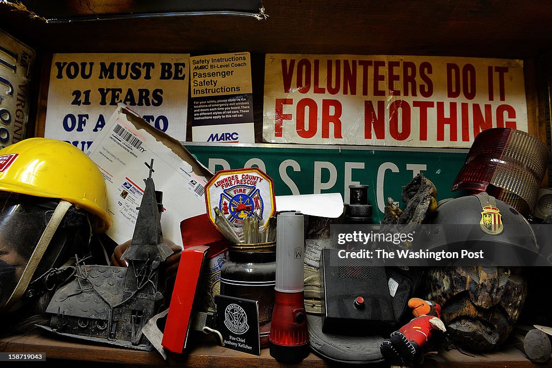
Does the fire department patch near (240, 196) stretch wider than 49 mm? Yes
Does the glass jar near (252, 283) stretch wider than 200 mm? No
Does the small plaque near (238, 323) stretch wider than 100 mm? No
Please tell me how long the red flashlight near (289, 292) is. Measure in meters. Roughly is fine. 0.22 m
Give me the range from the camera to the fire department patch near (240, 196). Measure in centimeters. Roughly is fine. 76 cm
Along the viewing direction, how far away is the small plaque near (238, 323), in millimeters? 632 mm
